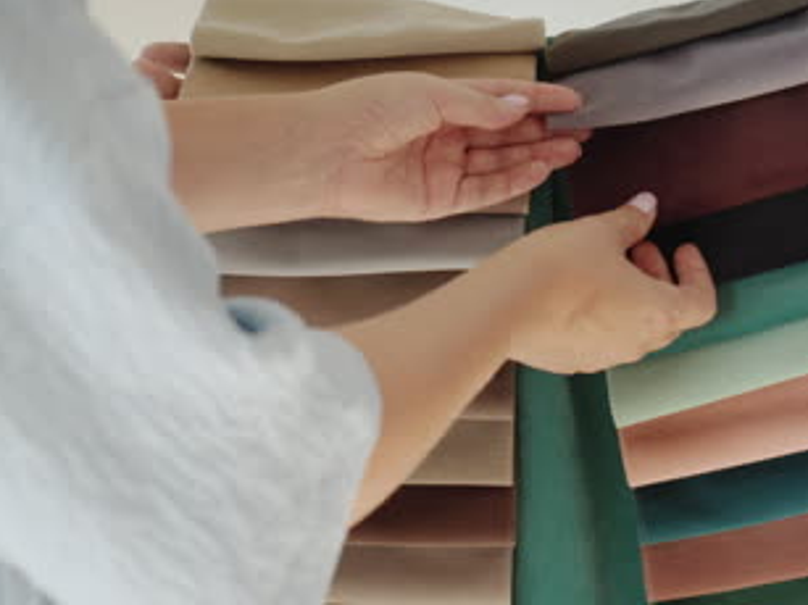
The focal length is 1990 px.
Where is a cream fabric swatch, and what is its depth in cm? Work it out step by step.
Position in the image: (346, 24)
Edges: (201, 19), (543, 32)
Size in the image = sqrt((543 - 201)**2 + (32 - 19)**2) = 342 px
Real size ~ 20.1 cm
Distance = focal length * real size / size in the image = 1990 * 20.1 / 342 = 117.0 cm
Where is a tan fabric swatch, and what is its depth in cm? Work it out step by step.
Position in the image: (338, 72)
Edges: (182, 82), (535, 64)
Size in the image = sqrt((535 - 182)**2 + (82 - 64)**2) = 353 px
Real size ~ 20.7 cm
Distance = focal length * real size / size in the image = 1990 * 20.7 / 353 = 116.7 cm
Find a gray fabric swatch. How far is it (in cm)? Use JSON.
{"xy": [748, 59], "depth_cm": 111.8}
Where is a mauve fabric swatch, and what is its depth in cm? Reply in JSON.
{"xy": [759, 145], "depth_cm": 112.6}
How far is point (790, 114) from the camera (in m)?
1.13
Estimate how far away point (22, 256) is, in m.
0.75
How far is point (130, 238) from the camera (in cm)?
76.0
